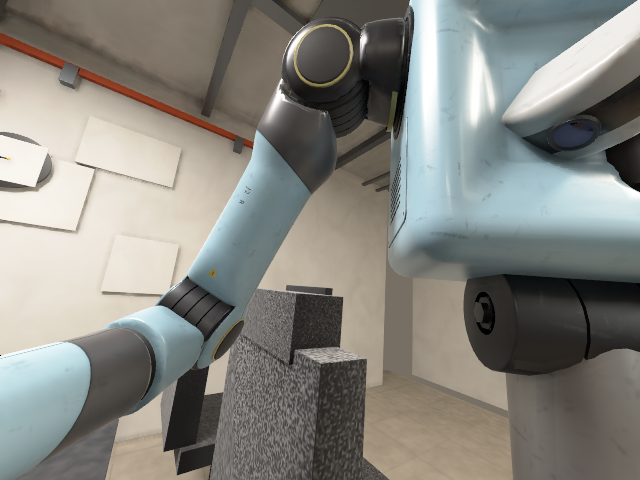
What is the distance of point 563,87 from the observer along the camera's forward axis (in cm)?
14.9

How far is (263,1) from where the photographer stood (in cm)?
144.8

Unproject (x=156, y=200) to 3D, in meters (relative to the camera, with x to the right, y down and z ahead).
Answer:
(-1.440, -0.348, 2.075)

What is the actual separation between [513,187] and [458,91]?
82 millimetres

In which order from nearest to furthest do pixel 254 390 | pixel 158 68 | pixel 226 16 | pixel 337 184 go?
pixel 254 390 → pixel 226 16 → pixel 158 68 → pixel 337 184

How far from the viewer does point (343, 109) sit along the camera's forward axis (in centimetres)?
26.5

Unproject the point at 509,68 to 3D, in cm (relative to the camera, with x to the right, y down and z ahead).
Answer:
(15.8, -14.3, 19.6)

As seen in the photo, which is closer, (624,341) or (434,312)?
(624,341)

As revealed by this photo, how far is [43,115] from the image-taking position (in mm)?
1736

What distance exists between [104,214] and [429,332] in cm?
437.1

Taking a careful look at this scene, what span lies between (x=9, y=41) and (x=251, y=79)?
1634 mm

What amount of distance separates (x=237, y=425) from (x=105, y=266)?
1865mm

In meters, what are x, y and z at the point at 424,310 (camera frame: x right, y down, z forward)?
(1.771, 1.195, 3.993)

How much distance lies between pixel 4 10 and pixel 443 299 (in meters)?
5.389

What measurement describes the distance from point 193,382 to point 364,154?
9.426ft

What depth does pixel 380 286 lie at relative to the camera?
359.4 cm

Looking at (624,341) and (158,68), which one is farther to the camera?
(158,68)

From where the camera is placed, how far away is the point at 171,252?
2.070 metres

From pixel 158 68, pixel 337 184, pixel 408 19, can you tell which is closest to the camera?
pixel 408 19

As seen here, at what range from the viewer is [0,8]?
158.5 centimetres

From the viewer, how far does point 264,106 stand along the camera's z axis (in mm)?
2376

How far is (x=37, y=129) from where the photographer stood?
1710 millimetres

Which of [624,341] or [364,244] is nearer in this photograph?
[624,341]
